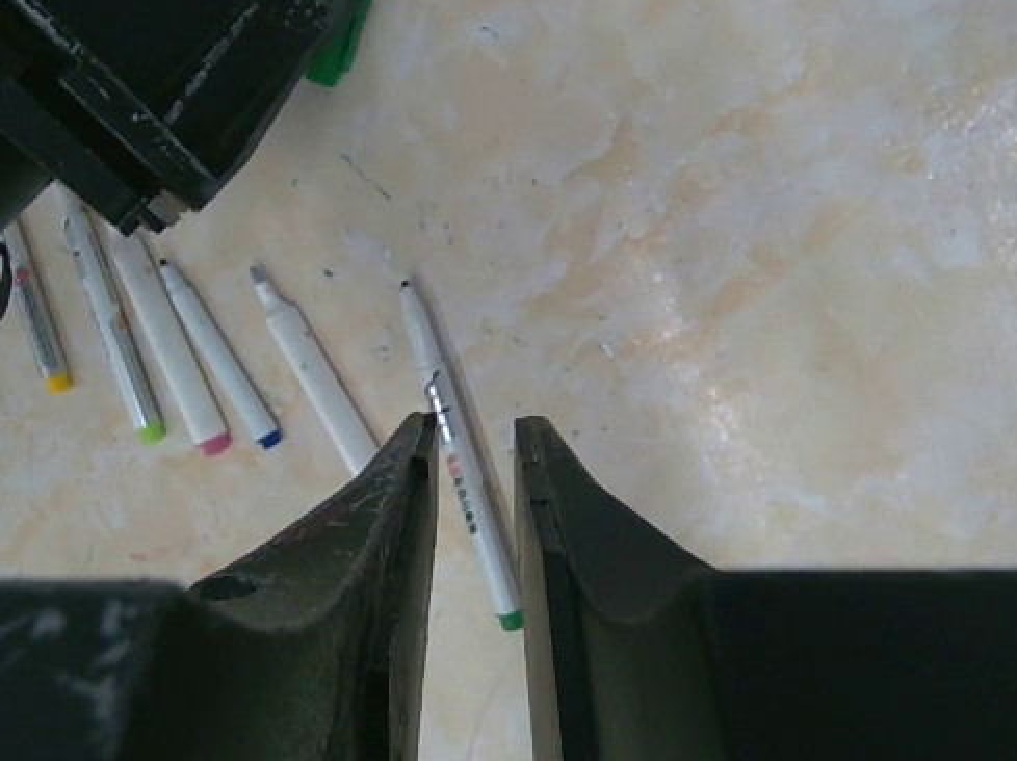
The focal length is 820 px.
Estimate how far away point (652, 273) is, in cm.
25.7
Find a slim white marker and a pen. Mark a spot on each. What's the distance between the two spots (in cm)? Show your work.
Slim white marker: at (204, 337), depth ≈ 31.8 cm
Pen: at (460, 452), depth ≈ 29.4 cm
Offset across the image ≈ 10.9 cm
Depth offset = 31.8 − 29.4 = 2.4 cm
Distance = √(offset across the image² + depth offset²) = √(10.9² + 2.4²) = 11.2 cm
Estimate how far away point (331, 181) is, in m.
0.293
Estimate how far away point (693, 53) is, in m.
0.240
